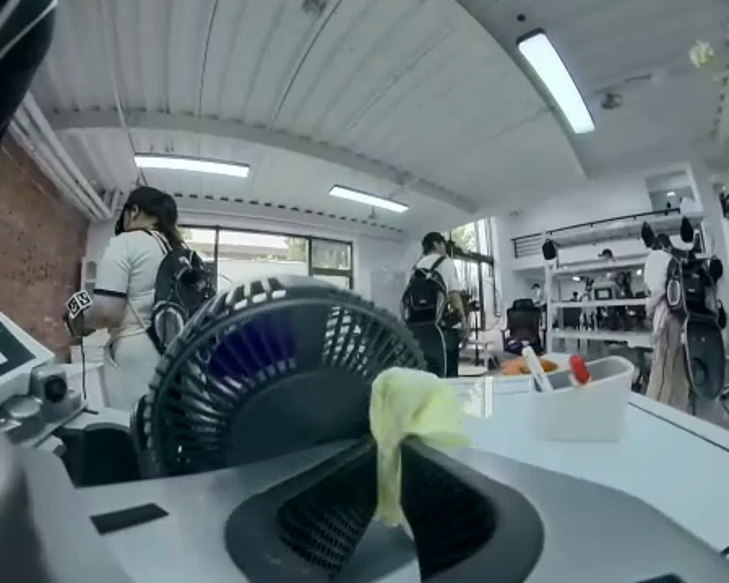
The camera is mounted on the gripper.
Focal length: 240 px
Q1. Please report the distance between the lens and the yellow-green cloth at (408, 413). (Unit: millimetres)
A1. 96 millimetres

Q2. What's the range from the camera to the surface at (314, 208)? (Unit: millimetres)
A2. 4233 millimetres

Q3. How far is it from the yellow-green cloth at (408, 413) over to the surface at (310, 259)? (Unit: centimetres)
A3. 475.9 centimetres

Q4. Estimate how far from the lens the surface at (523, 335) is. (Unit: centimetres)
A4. 282.6 centimetres

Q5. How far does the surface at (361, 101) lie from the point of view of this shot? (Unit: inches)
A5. 77.1 inches

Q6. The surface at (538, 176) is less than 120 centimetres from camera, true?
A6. no

